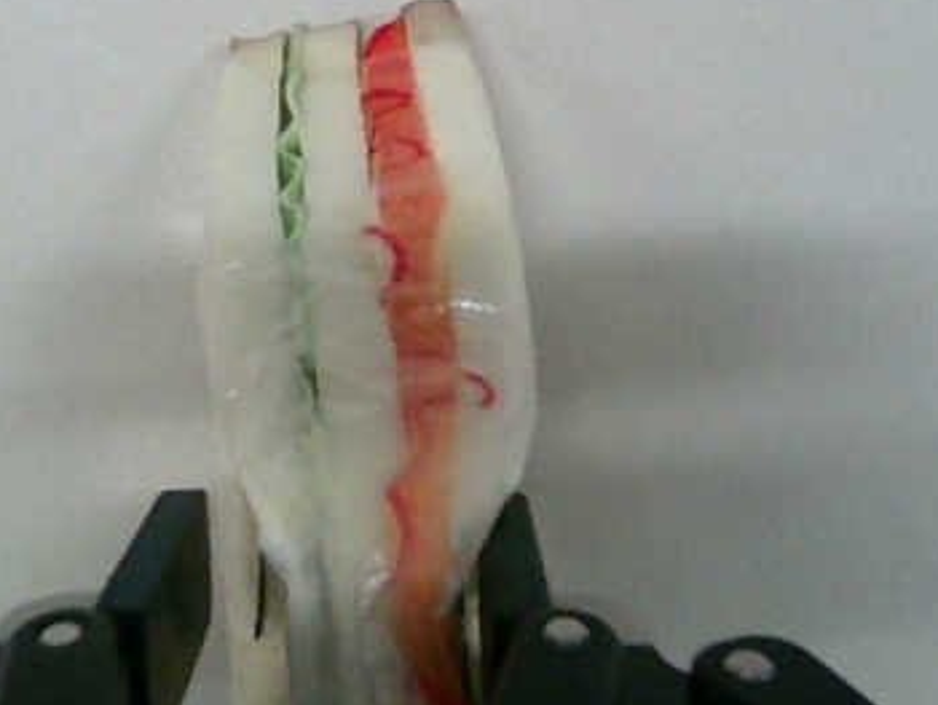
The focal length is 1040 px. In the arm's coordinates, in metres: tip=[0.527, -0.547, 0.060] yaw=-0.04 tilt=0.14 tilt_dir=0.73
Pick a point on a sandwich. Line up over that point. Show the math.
Sandwich: at (365, 381)
Going straight down, the gripper lands at: (348, 542)
Gap right in the image ≈ 0.003 m
Gap up in the image ≈ 0.029 m
Image right, in the arm's axes = (cos(yaw), sin(yaw)) = (cos(-0.04), sin(-0.04)) = (0.999, -0.040)
Image up, in the arm's axes = (-sin(yaw), cos(yaw)) = (0.040, 0.999)
Move = gap right * image right + gap up * image up = 0.003 * (0.999, -0.040) + 0.029 * (0.040, 0.999) = (0.004, 0.029) m
Target = tip + move = (0.527, -0.547) + (0.004, 0.029) = (0.531, -0.518) m
Distance to move = sqrt(0.004^2 + 0.029^2) = 0.029 m
Lined up before the move (within 0.02 m)? 0.029 >= 0.02, so no
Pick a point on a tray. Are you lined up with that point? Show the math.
Tray: at (848, 36)
Going straight down, the gripper lands at: (348, 542)
Gap right in the image ≈ 0.107 m
Gap up in the image ≈ 0.083 m
Image right, in the arm's axes = (cos(yaw), sin(yaw)) = (cos(-0.04), sin(-0.04)) = (0.999, -0.040)
Image up, in the arm's axes = (-sin(yaw), cos(yaw)) = (0.040, 0.999)
Move = gap right * image right + gap up * image up = 0.107 * (0.999, -0.040) + 0.083 * (0.040, 0.999) = (0.110, 0.079) m
Target = tip + move = (0.527, -0.547) + (0.110, 0.079) = (0.637, -0.468) m
Distance to move = sqrt(0.110^2 + 0.079^2) = 0.135 m
Lined up (within 0.02 m)? 0.135 >= 0.02, so no
